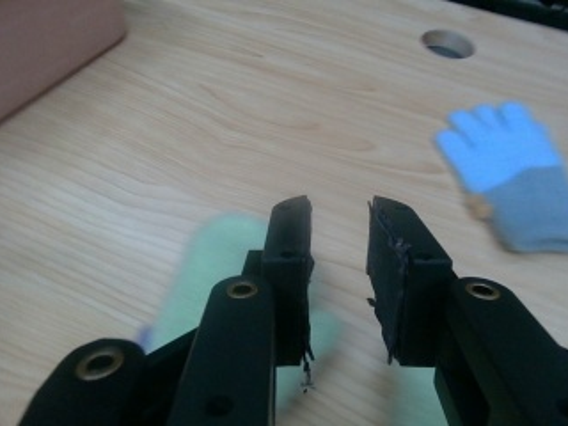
Determine the distance from pixel (524, 162) to the blurred green glove at (219, 267).
Answer:
The Euclidean distance from pixel (524, 162) to the blurred green glove at (219, 267) measures 20.6cm.
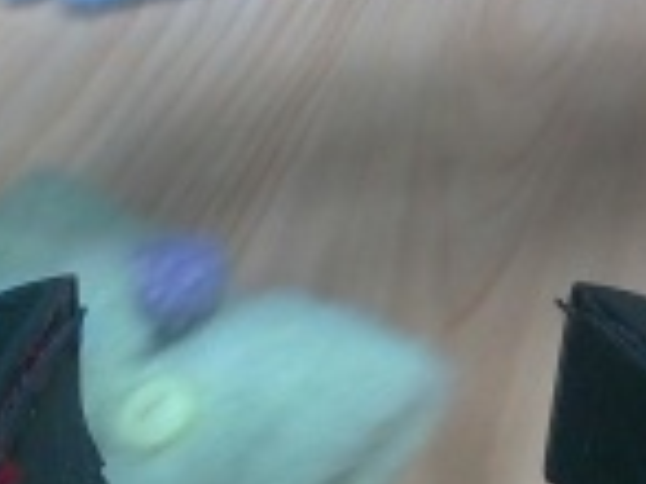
Determine the distance from pixel (257, 468) to the green gloves at (226, 455).
Answer:
The Euclidean distance from pixel (257, 468) to the green gloves at (226, 455) measures 0.5cm.
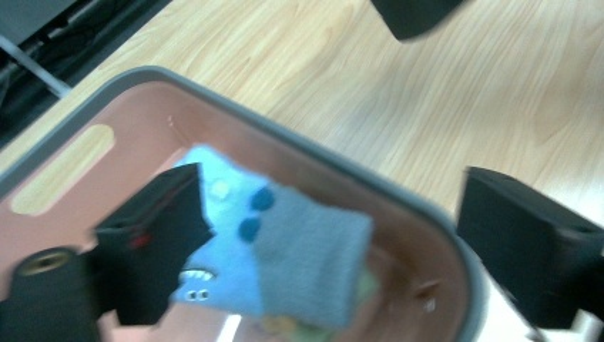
Determine the distance from the sock at (316, 244) to pixel (124, 39).
Answer:
The Euclidean distance from the sock at (316, 244) to pixel (124, 39) measures 180.5cm.
